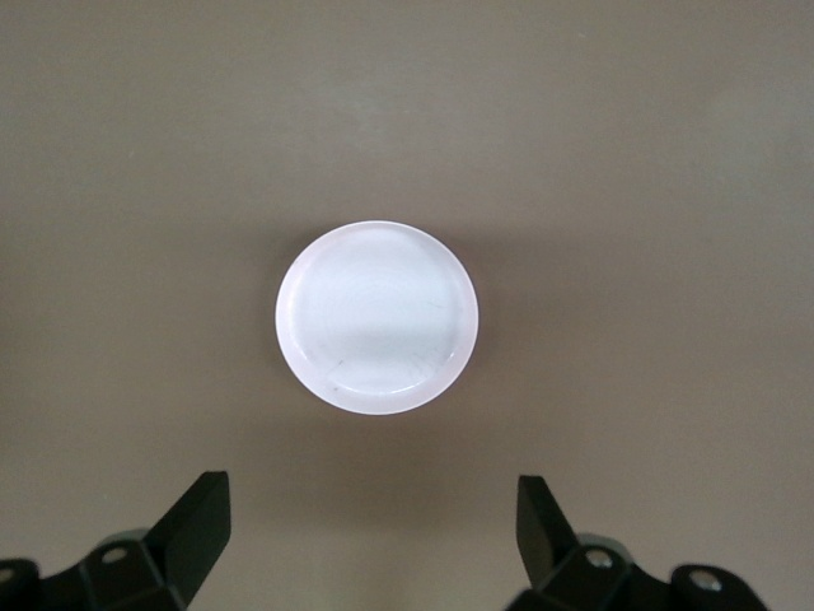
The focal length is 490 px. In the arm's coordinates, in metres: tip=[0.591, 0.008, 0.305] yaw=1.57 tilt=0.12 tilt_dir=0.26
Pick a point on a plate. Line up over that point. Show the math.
Plate: pixel (377, 315)
Where the gripper would land: (384, 295)
Offset right in the picture ≈ -0.008 m
Offset up in the picture ≈ -0.019 m
Picture right, in the arm's axes = (cos(yaw), sin(yaw)) = (cos(1.57), sin(1.57)) = (0.001, 1.000)
Picture up, in the arm's axes = (-sin(yaw), cos(yaw)) = (-1.000, 0.001)
Move = offset right × picture right + offset up × picture up = -0.008 × (0.001, 1.000) + (-0.019) × (-1.000, 0.001) = (0.019, -0.008) m
New position = tip + move = (0.591, 0.008) + (0.019, -0.008) = (0.610, 0.000) m
Length of the move = √(0.019² + (-0.008)²) = 0.021 m
Lined up before moving (within 0.02 m)? 0.021 ≥ 0.02, so no
